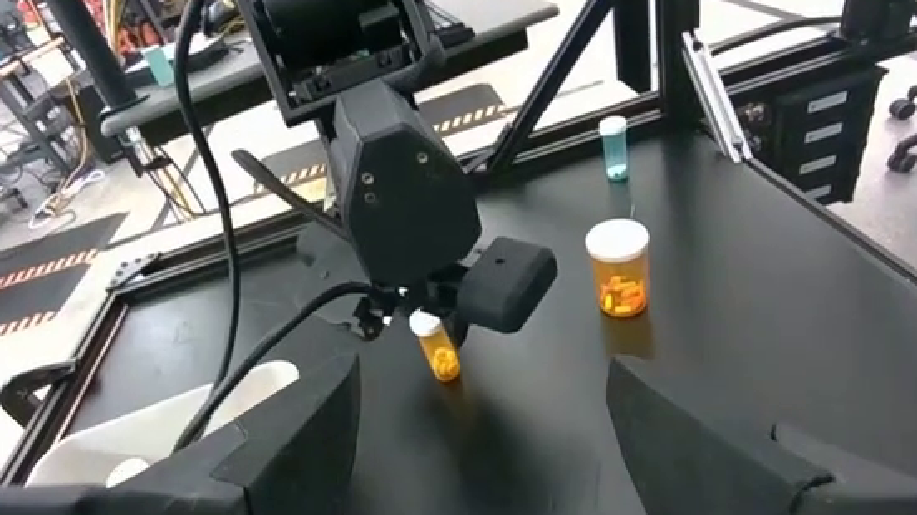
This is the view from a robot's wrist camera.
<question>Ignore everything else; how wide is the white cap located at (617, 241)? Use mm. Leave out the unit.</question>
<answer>46</answer>
